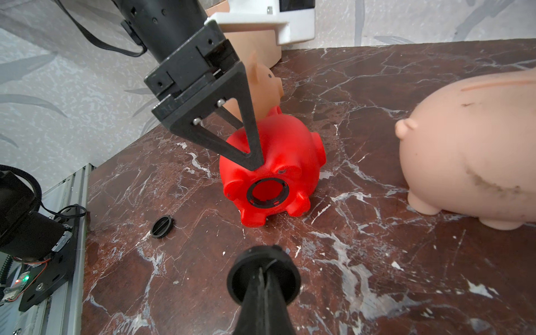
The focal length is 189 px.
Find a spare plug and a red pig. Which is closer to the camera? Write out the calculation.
Spare plug: at (162, 226), depth ≈ 28.7 cm
Red pig: at (272, 162), depth ≈ 17.7 cm
Depths: 17.7 < 28.7
Closer to the camera: red pig
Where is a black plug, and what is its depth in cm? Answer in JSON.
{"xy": [241, 277], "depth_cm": 9.2}
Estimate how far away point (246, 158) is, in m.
0.162
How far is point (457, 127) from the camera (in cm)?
12.9
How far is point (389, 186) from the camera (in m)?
0.212
